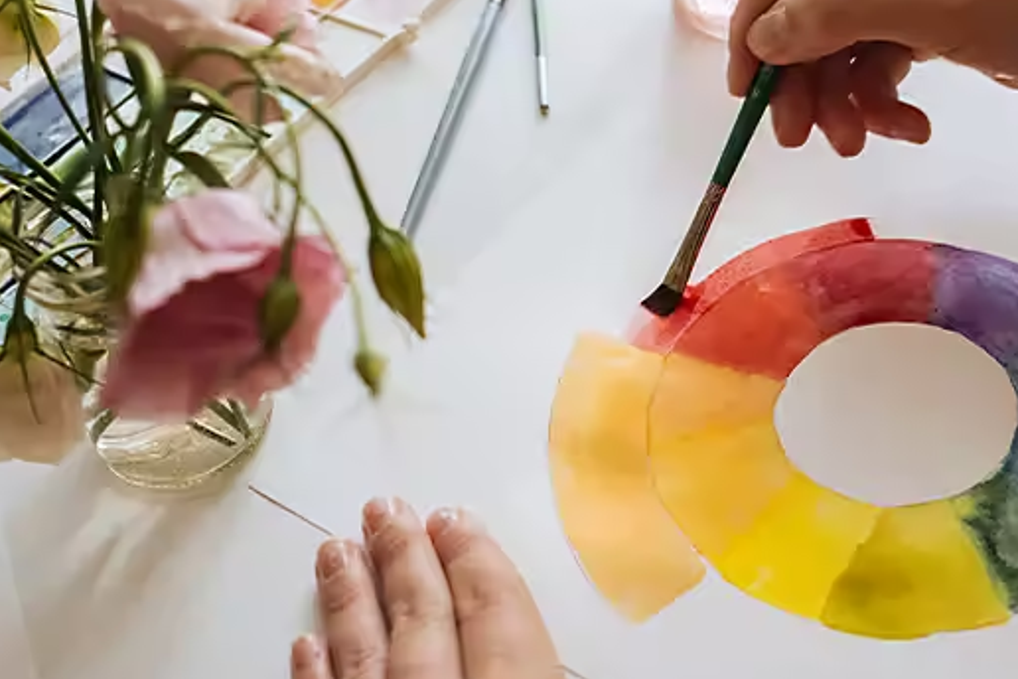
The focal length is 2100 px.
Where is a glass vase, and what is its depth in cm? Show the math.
Pixel: (180, 445)
Edge pixels: (99, 454), (267, 429)
Size in pixels = √((267 − 99)² + (454 − 429)²) = 170 px
Physical size ≈ 5.6 cm
Depth = focal length × physical size / size in pixels = 2100 × 5.6 / 170 = 69.2 cm
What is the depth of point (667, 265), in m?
0.74
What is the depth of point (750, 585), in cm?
65.9
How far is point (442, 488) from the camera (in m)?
0.69
